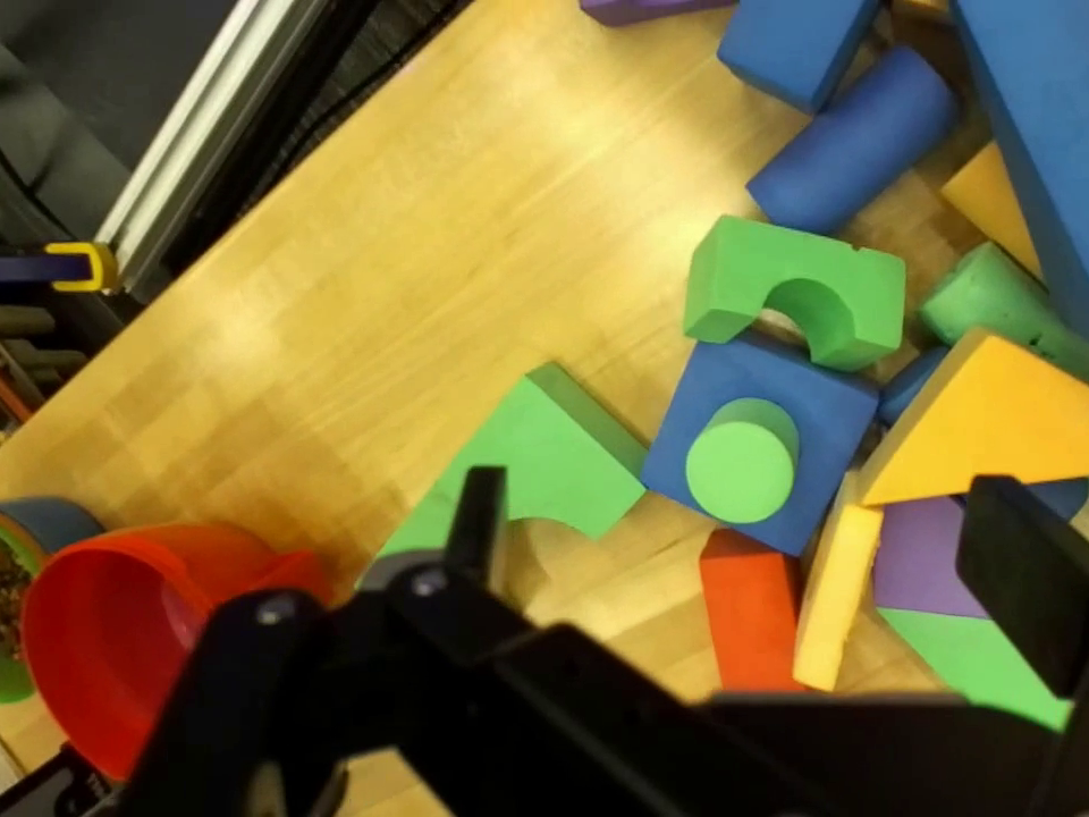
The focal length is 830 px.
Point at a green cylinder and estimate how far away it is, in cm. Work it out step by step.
Location: (741, 465)
Edge pixels: (741, 399), (741, 523)
Size in the image = 523 - 399 = 124 px
True size ~ 4.8 cm
Distance from the camera = focal length * true size / size in the image = 830 * 4.8 / 124 = 32.1 cm
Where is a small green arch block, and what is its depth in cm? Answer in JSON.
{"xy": [727, 271], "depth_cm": 30.3}
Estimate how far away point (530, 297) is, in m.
0.40
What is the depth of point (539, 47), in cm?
37.2
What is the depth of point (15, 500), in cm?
50.1
